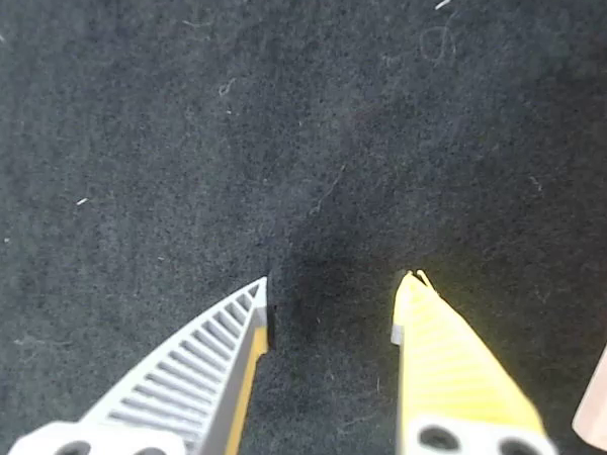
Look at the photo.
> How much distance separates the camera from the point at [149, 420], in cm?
7.9 cm
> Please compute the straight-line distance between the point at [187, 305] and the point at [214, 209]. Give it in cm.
3.1 cm
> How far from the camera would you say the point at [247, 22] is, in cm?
12.9 cm
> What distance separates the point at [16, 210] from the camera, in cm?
14.3 cm
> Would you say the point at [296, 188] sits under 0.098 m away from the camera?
no
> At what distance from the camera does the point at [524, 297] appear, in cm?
13.2 cm
